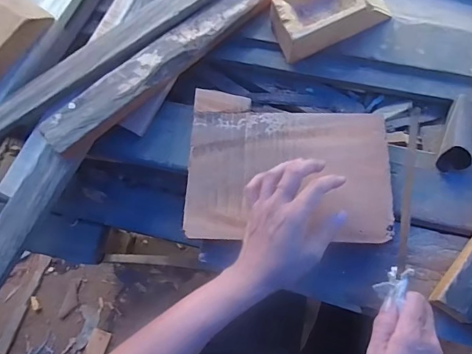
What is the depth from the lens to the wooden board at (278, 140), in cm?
47.5
